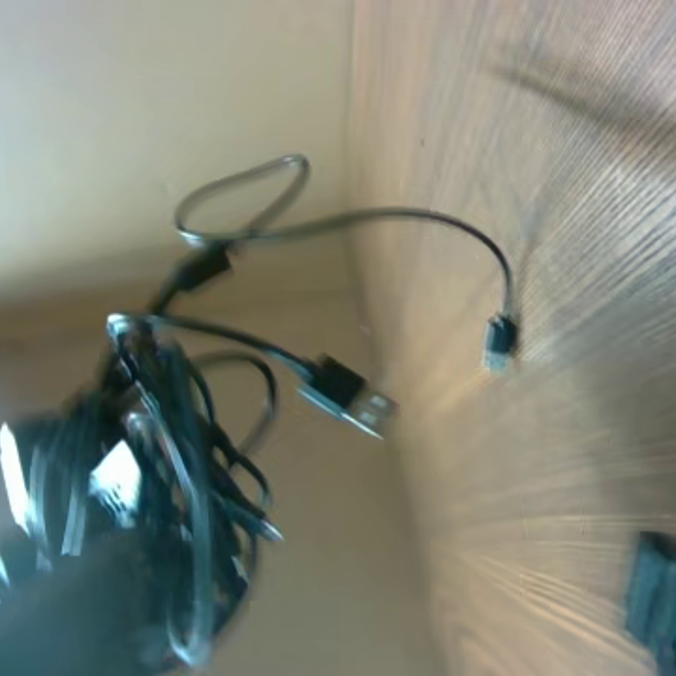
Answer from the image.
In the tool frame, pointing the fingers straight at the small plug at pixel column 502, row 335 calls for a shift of 5.8cm right and 6.9cm down.
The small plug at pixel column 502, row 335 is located 25.4cm from the end effector's fingertips.
